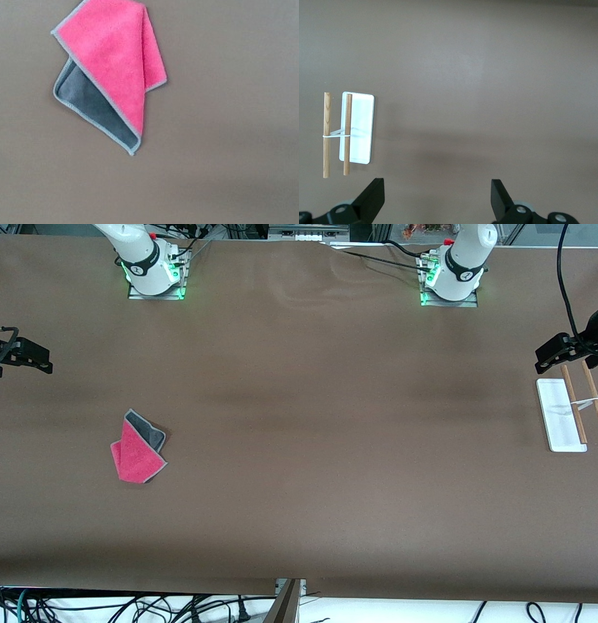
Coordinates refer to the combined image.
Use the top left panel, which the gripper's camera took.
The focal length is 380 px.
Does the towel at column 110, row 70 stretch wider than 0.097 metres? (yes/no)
Yes

